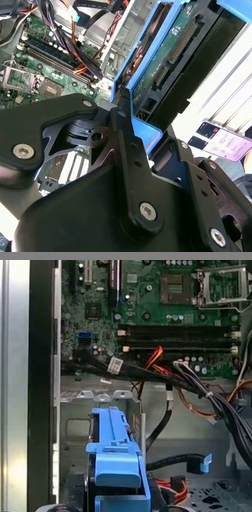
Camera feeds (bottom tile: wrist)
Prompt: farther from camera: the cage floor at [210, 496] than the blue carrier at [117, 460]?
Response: Yes

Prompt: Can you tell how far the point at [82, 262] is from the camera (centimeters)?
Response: Approximately 41.5 cm

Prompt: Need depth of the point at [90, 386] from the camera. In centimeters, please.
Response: Approximately 44.0 cm

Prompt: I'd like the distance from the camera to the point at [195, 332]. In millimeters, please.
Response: Approximately 433 mm

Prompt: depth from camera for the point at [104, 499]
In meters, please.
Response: Approximately 0.121 m

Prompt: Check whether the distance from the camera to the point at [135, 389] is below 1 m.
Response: Yes

